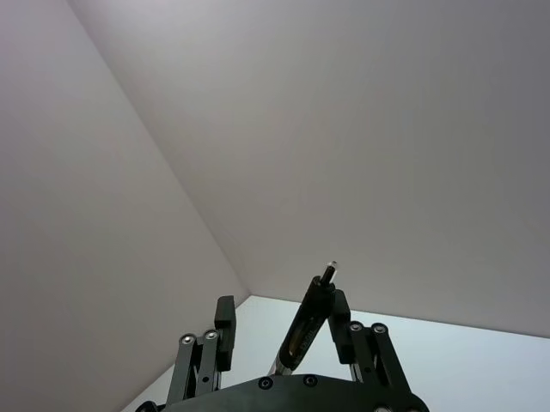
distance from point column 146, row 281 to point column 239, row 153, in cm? Looks like 39.5cm.
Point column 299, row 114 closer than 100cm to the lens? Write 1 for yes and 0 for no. 1
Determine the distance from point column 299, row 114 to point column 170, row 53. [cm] Just about 29.4cm.
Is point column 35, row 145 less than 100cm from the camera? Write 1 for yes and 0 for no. 1
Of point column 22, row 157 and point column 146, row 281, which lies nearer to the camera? Point column 22, row 157 is closer to the camera.
